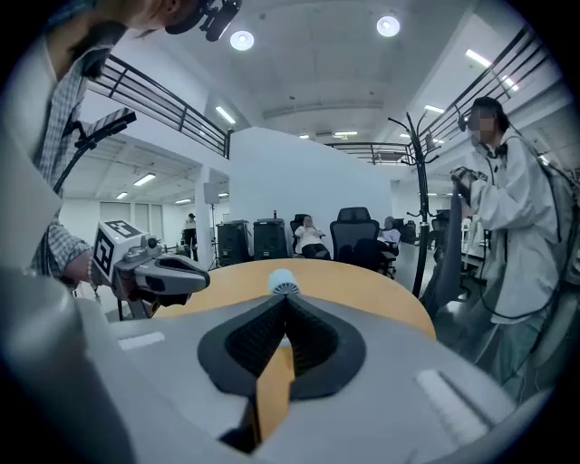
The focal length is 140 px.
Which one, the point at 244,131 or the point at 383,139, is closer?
the point at 244,131

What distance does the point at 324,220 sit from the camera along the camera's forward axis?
103.50 inches

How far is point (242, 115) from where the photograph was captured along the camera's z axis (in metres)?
3.744

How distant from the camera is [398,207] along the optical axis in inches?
150.17

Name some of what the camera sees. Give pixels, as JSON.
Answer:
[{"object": "coat rack", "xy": [423, 218]}, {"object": "fan", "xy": [283, 282]}, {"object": "light jacket", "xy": [512, 236]}]

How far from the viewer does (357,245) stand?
4.180ft

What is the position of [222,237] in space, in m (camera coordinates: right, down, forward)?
(-1.264, 0.166, 2.432)

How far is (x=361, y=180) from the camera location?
2.481m

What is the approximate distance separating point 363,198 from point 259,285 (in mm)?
2648

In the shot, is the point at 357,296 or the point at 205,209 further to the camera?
the point at 205,209

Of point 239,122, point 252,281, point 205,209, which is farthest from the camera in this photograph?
point 239,122

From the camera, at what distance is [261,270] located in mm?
737

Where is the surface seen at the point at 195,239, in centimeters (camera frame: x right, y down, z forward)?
(-228.1, 25.8, 293.7)

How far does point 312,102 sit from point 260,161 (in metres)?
3.466

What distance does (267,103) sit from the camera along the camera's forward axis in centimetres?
387.2

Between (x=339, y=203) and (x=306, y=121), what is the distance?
438.5cm

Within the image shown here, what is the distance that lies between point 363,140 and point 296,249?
624.2 cm

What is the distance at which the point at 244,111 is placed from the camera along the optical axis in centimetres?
363.7
